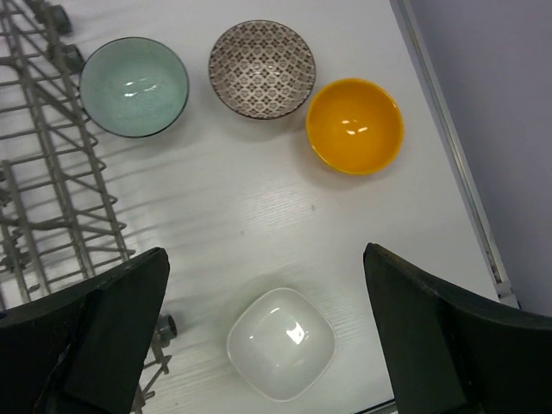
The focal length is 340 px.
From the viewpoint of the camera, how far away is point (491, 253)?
0.44 meters

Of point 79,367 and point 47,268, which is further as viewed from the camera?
point 47,268

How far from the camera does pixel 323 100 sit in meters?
0.39

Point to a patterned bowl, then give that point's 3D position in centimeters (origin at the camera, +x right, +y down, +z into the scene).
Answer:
[261,69], at (-2.0, -17.3, 42.0)

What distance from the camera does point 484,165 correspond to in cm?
45.7

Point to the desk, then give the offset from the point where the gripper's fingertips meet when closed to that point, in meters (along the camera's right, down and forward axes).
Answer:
(233, 207), offset (-0.047, -0.021, 0.256)

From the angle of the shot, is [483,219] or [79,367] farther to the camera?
[483,219]

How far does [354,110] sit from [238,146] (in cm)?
14.7

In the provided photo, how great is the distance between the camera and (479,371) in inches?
2.51

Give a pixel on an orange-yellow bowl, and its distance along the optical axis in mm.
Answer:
(354, 125), 415 mm

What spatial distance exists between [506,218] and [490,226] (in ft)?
0.09

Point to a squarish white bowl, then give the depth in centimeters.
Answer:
(280,343), 38.9 centimeters

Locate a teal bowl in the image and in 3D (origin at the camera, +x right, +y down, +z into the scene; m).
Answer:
(134, 86), at (-0.164, -0.140, 0.388)

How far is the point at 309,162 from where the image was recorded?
423 millimetres

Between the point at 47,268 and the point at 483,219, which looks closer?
the point at 47,268

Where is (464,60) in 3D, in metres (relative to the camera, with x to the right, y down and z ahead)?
(0.248, -0.197, 0.448)

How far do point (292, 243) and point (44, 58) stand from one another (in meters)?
0.36

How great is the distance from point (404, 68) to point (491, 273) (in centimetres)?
29.4

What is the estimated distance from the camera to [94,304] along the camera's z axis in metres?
0.09

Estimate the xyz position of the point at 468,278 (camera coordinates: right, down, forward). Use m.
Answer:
(0.241, 0.087, 0.427)

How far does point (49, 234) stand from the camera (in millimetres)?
373

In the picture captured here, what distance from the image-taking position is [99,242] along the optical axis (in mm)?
380
